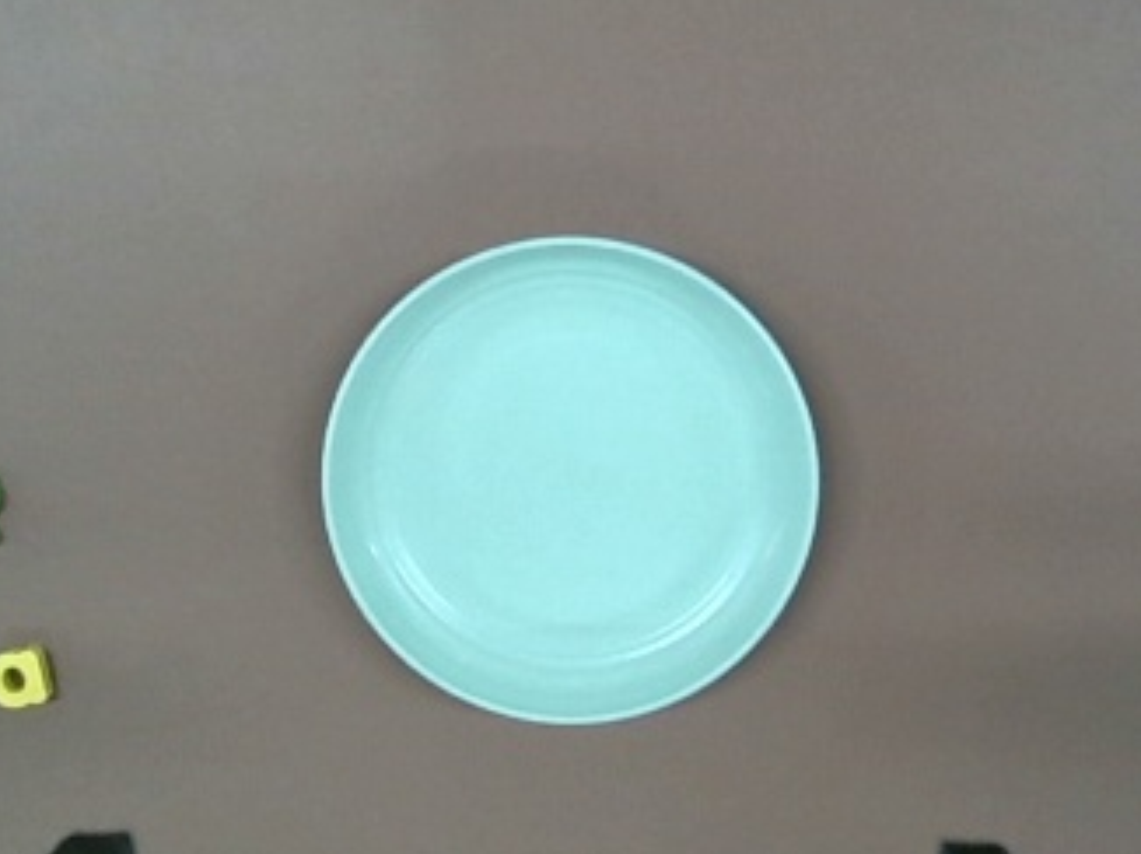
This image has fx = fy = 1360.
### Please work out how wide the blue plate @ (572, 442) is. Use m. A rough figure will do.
0.20

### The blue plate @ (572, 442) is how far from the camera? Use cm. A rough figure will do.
56

